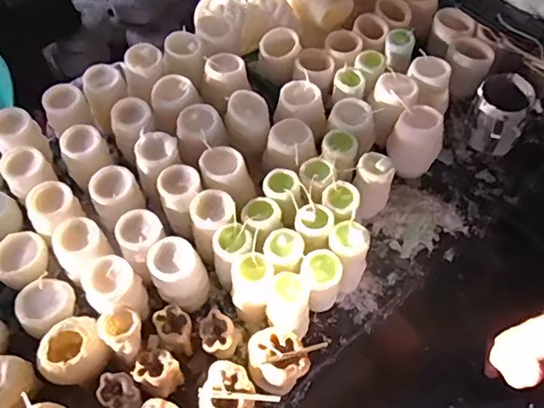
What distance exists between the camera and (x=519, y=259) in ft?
4.375

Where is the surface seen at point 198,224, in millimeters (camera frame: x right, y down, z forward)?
(-97, 28, 664)

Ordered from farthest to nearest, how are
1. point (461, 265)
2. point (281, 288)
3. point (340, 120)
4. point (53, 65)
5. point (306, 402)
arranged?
1. point (53, 65)
2. point (461, 265)
3. point (306, 402)
4. point (340, 120)
5. point (281, 288)

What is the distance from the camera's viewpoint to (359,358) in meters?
1.286

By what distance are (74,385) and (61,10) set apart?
4.616 feet

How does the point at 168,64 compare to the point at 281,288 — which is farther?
the point at 168,64

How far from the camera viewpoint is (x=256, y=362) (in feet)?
1.947

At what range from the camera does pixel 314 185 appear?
0.691m

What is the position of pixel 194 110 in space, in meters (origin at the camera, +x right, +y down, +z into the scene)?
(-0.117, -0.142, 0.758)

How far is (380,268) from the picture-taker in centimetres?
73.4

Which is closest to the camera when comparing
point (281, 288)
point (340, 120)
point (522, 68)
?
point (281, 288)

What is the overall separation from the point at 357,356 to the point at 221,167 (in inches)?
30.70

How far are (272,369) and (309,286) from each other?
0.106 meters

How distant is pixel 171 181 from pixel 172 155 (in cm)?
4.2

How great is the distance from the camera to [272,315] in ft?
2.045

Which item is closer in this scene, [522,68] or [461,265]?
[522,68]

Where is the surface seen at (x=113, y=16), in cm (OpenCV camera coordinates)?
(-59.1, -69.9, 187.0)

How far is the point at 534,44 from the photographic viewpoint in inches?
33.49

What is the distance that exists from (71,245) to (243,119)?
0.973 feet

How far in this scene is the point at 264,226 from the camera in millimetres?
653

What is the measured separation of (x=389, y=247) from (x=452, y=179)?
17.0 centimetres

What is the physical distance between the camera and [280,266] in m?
0.624

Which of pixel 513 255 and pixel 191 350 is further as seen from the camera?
pixel 513 255
